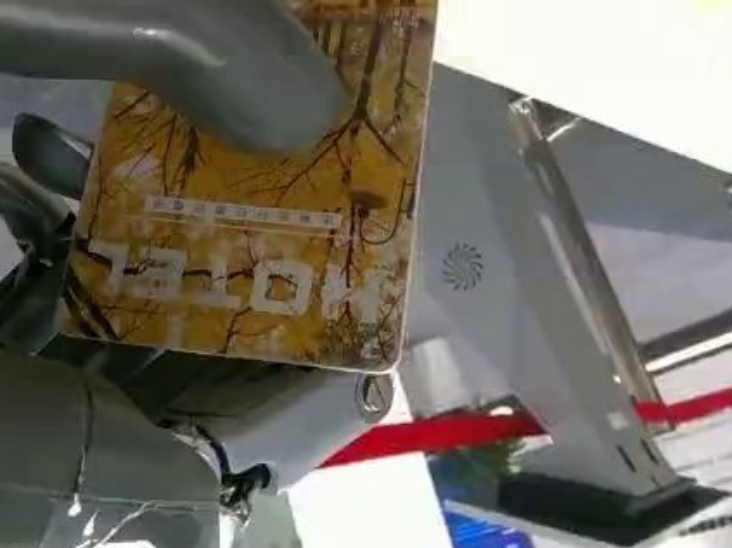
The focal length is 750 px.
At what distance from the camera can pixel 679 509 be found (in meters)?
1.192

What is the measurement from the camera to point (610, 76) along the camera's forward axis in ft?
1.109

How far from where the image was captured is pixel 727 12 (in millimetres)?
316

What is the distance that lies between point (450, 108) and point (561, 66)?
4.020ft

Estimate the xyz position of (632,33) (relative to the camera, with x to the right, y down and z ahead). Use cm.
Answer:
(11.0, -10.0, 30.9)

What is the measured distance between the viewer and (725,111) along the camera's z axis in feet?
1.362

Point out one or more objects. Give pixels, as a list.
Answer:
- golden-brown card (265, 191)

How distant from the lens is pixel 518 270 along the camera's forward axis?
134.7 centimetres

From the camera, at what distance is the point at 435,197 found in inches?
59.56

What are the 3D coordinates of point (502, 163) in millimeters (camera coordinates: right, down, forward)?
(269, -222, 1498)

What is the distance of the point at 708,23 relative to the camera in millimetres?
319

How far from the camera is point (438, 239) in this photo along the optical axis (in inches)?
58.88
